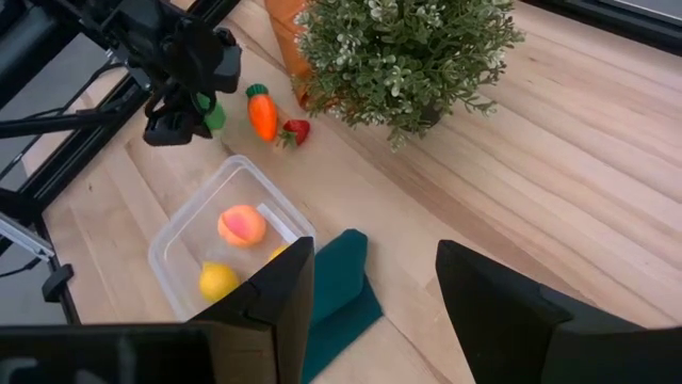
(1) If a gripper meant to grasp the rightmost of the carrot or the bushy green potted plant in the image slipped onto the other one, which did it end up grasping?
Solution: the carrot
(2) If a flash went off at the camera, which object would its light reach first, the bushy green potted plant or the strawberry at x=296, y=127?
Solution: the bushy green potted plant
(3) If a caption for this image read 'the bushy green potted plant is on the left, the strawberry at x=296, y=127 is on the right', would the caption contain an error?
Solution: yes
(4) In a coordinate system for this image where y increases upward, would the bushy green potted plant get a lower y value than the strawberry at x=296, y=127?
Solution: no
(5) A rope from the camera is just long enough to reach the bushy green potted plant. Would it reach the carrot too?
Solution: no
